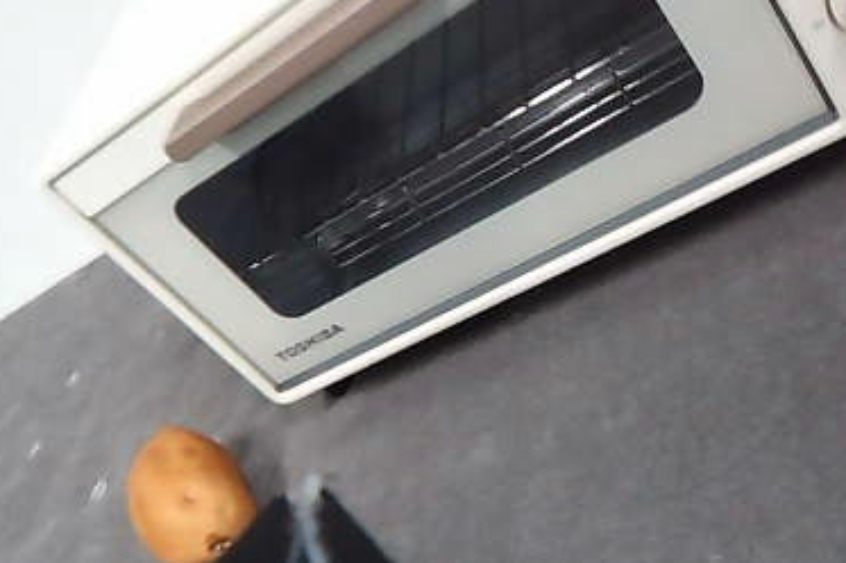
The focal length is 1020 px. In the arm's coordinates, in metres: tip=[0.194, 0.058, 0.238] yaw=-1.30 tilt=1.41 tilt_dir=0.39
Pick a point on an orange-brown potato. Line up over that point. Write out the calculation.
Orange-brown potato: at (191, 496)
Spot straight below the gripper: below the image
Offset right in the image ≈ -0.195 m
Offset up in the image ≈ 0.284 m
Image right, in the arm's axes = (cos(yaw), sin(yaw)) = (cos(-1.30), sin(-1.30)) = (0.267, -0.964)
Image up, in the arm's axes = (-sin(yaw), cos(yaw)) = (0.964, 0.267)
Move = offset right × image right + offset up × image up = -0.195 × (0.267, -0.964) + 0.284 × (0.964, 0.267) = (0.222, 0.264) m
New position = tip + move = (0.194, 0.058) + (0.222, 0.264) = (0.416, 0.322) m
Length of the move = √(0.222² + 0.264²) = 0.345 m
Already lined up (within 0.02 m)? 0.345 ≥ 0.02, so no
